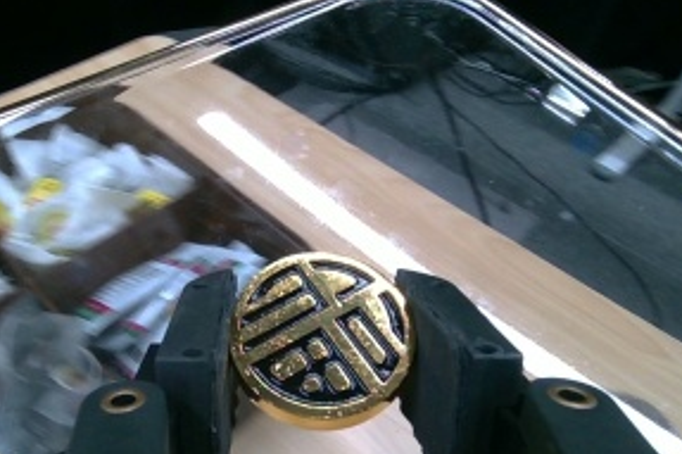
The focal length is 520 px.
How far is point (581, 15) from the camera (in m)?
1.665
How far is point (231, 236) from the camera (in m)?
0.334
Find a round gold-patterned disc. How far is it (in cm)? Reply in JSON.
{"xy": [321, 324], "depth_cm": 8.6}
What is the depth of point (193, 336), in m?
0.077
